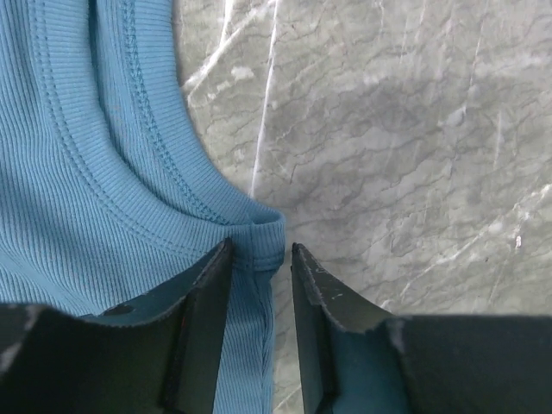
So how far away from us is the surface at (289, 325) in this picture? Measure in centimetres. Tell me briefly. 17.0 centimetres from the camera.
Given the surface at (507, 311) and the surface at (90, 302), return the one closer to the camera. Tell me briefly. Closer: the surface at (90, 302)
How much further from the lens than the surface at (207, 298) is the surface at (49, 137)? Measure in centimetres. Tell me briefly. Just about 2.9 centimetres.
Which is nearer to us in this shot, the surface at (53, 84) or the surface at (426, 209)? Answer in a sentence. I'd say the surface at (53, 84).
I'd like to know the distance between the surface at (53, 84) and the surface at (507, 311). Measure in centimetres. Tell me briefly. Looks like 25.5 centimetres.
